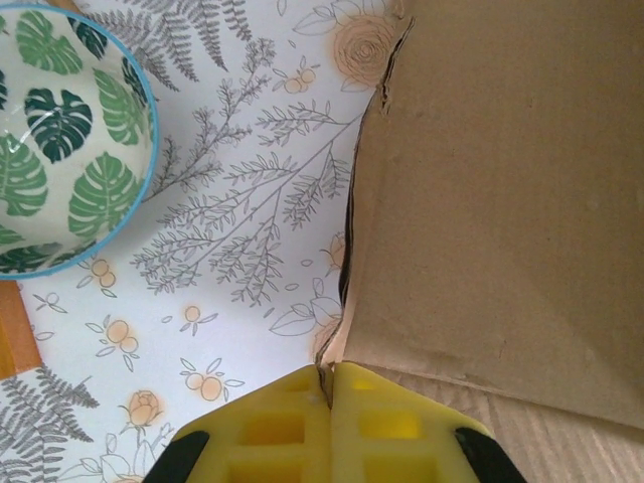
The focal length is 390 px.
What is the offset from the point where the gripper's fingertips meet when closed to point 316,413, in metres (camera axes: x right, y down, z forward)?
(-0.003, -0.004, -0.025)

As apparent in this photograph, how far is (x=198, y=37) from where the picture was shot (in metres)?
0.23

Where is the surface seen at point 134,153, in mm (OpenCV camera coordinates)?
(-103, -48, 211)

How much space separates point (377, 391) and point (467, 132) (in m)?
0.14

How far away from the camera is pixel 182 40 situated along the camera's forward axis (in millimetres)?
228

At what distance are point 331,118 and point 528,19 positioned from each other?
111 mm

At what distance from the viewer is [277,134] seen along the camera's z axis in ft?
0.73

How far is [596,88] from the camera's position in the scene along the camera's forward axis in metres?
0.19

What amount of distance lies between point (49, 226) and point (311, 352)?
15.5 centimetres

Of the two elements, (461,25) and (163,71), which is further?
(163,71)

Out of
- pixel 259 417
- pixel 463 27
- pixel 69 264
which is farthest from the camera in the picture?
pixel 463 27

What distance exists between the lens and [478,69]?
184 millimetres

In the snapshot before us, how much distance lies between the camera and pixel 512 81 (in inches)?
7.29

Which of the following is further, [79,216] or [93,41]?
[79,216]

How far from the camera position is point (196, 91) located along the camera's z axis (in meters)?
0.23

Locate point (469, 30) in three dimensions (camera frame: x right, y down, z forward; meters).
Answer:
(0.070, -0.103, 0.190)

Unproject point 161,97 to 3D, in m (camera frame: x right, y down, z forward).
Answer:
(-0.095, -0.084, 0.226)

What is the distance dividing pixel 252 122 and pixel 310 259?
0.09 meters

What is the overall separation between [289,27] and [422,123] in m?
0.11

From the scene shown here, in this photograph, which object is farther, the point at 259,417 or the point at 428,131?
the point at 428,131

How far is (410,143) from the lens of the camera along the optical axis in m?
0.17

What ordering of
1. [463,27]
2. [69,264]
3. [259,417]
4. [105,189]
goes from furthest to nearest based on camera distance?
1. [105,189]
2. [463,27]
3. [69,264]
4. [259,417]

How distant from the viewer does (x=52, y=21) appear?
0.17 m

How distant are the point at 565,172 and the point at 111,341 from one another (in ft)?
0.82

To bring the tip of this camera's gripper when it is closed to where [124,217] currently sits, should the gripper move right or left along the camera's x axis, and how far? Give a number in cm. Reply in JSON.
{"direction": "left", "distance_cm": 8.8}

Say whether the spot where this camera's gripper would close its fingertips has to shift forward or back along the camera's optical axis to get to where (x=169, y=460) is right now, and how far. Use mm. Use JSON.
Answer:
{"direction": "back", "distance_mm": 37}

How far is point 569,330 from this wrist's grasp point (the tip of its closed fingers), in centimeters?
12.5
